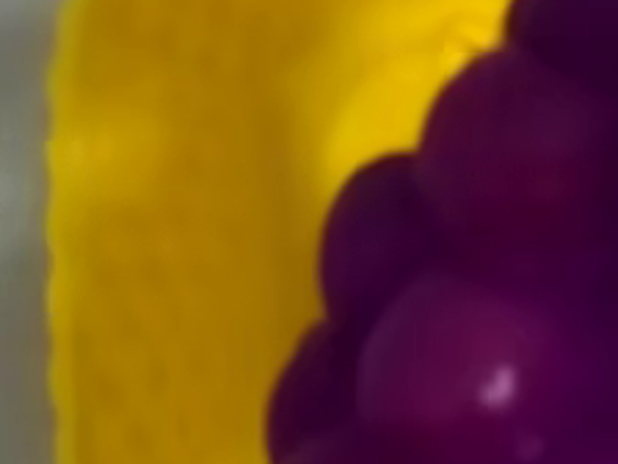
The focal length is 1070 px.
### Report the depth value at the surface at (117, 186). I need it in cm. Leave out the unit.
27.6

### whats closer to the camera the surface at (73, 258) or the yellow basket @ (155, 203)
surface at (73, 258)

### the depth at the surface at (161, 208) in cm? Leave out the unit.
29.9

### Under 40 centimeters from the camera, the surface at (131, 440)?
Yes

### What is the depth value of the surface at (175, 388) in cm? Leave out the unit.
30.1

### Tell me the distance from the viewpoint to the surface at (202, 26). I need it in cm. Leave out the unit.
30.2

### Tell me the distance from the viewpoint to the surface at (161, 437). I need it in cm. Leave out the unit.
29.0

